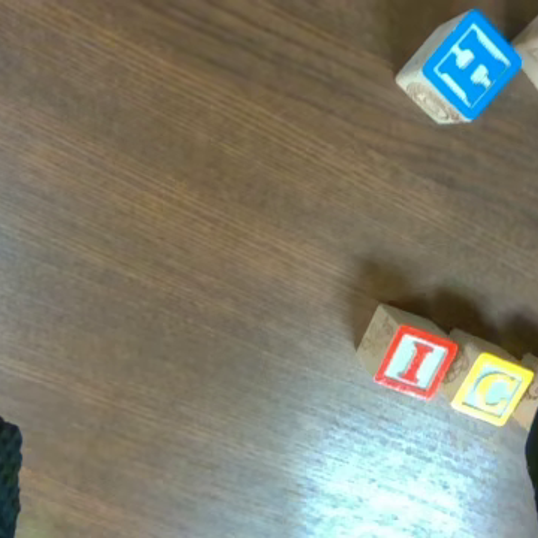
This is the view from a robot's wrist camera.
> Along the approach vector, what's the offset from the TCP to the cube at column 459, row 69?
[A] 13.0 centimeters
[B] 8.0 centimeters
A
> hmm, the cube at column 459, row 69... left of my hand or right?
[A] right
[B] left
A
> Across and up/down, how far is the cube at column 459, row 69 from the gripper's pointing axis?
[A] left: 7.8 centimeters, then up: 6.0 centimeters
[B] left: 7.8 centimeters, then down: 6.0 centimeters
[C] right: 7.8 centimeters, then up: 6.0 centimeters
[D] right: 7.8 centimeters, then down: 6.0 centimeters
C
